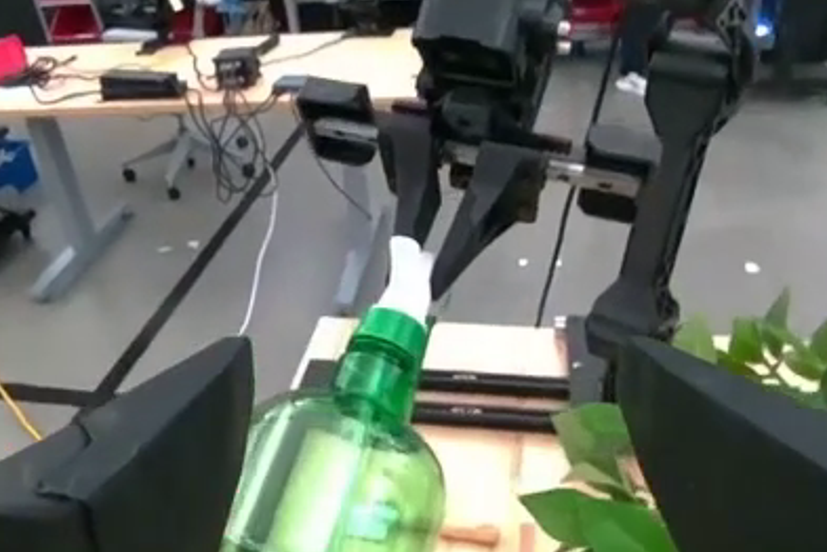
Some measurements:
Input: pointing line of jaws within 50 mm of the green spray bottle at (339, 502)
(yes/no)
Output: No.
Input: Still short of the green spray bottle at (339, 502) after the jaws advance 50 mm straight ahead? (yes/no)
Output: Yes.
